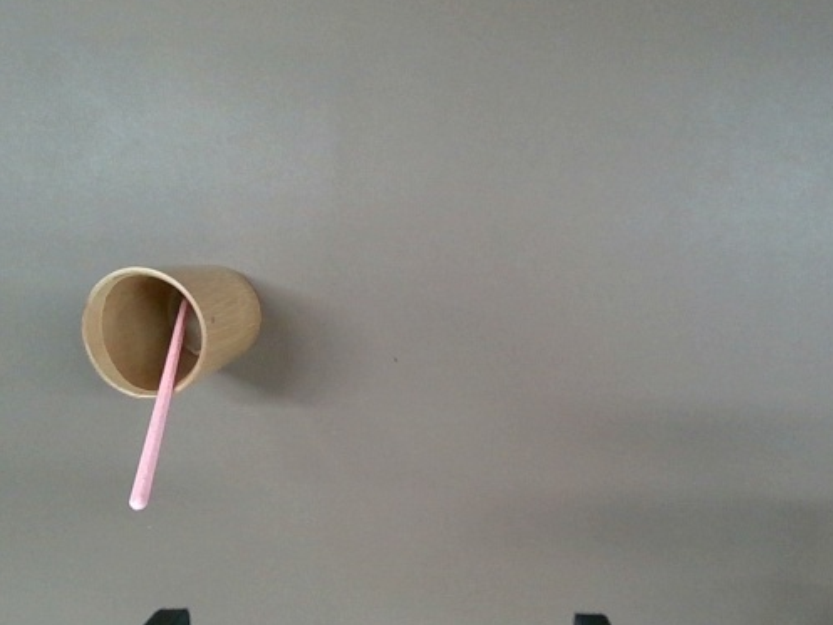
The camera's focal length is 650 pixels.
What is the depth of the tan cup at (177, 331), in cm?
46.4
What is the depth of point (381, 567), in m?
0.573
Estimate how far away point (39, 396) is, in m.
0.541
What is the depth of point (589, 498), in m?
0.557
